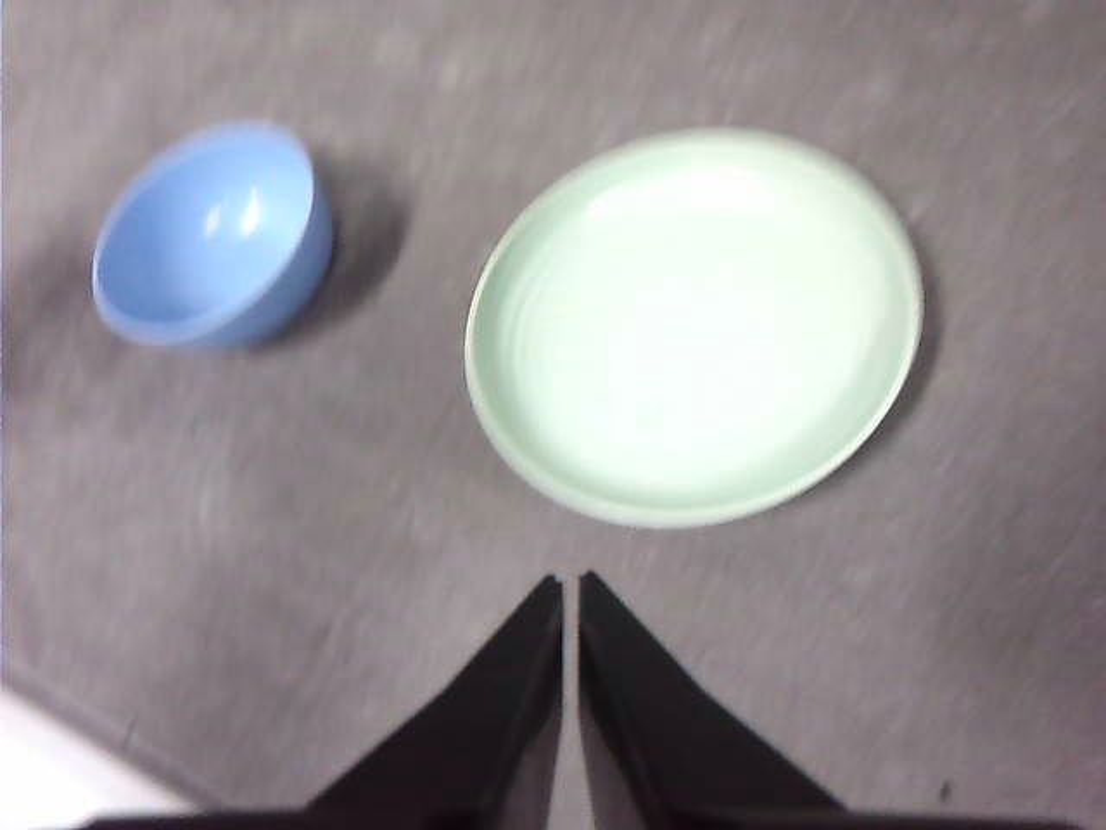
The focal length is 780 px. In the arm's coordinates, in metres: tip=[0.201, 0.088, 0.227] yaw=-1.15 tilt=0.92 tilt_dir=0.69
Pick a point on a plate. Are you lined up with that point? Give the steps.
Plate: pixel (693, 324)
Where the gripper would land if lowered vertically: (741, 743)
Error right in the image ≈ -0.003 m
Error up in the image ≈ 0.183 m
Image right, in the arm's axes = (cos(yaw), sin(yaw)) = (cos(-1.15), sin(-1.15)) = (0.408, -0.913)
Image up, in the arm's axes = (-sin(yaw), cos(yaw)) = (0.913, 0.408)
Move = error right × image right + error up × image up = -0.003 × (0.408, -0.913) + 0.183 × (0.913, 0.408) = (0.166, 0.077) m
New position = tip + move = (0.201, 0.088) + (0.166, 0.077) = (0.367, 0.165) m
Distance to move = √(0.166² + 0.077²) = 0.183 m
Lined up (within 0.02 m)? 0.183 ≥ 0.02, so no
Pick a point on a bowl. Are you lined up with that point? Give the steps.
Bowl: pixel (211, 237)
Where the gripper would land if lowered vertically: (741, 743)
Error right in the image ≈ -0.279 m
Error up in the image ≈ 0.280 m
Image right, in the arm's axes = (cos(yaw), sin(yaw)) = (cos(-1.15), sin(-1.15)) = (0.408, -0.913)
Image up, in the arm's axes = (-sin(yaw), cos(yaw)) = (0.913, 0.408)
Move = error right × image right + error up × image up = -0.279 × (0.408, -0.913) + 0.280 × (0.913, 0.408) = (0.142, 0.369) m
New position = tip + move = (0.201, 0.088) + (0.142, 0.369) = (0.343, 0.457) m
Distance to move = √(0.142² + 0.369²) = 0.395 m
Lined up (within 0.02 m)? 0.395 ≥ 0.02, so no
